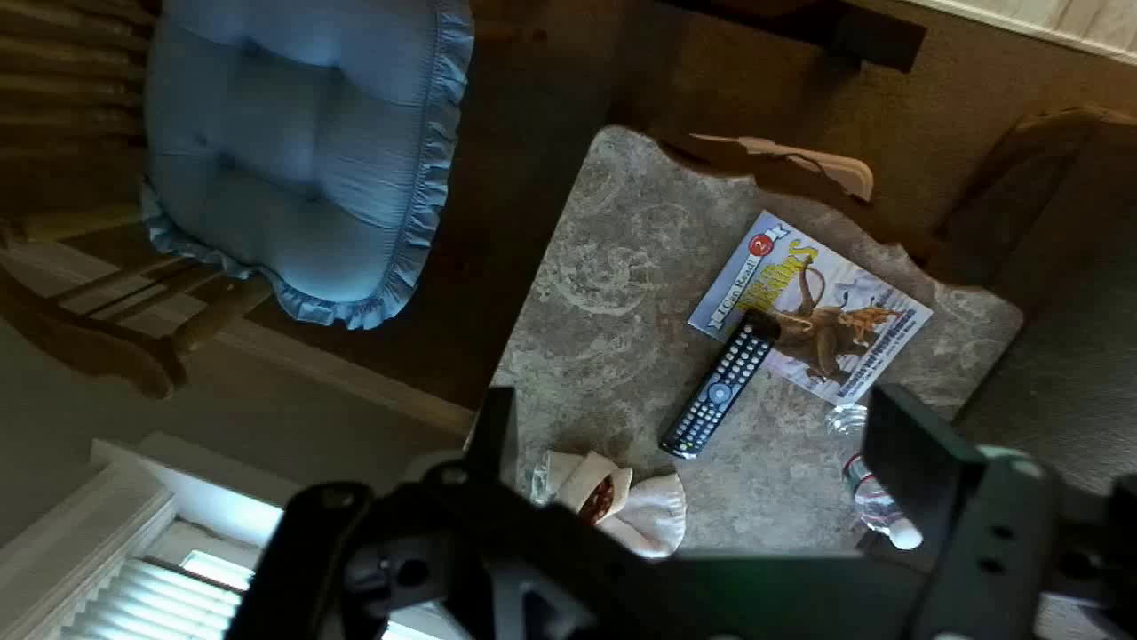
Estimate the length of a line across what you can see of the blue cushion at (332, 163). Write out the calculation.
Real span ≈ 43.1 cm
Edge pixels: (147, 160), (450, 165)
Apparent span = √((450 - 147)² + (165 - 160)²) = 303 px
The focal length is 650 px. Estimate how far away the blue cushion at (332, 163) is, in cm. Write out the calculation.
Depth = focal length · real span / apparent span = 650 · 43.1 / 303 = 92.5 cm
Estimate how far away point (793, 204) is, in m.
0.702
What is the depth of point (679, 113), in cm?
124.4
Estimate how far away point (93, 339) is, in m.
0.715
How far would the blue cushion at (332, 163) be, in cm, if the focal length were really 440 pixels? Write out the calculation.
Depth = focal length · real span / apparent span = 440 · 43.1 / 303 = 62.6 cm
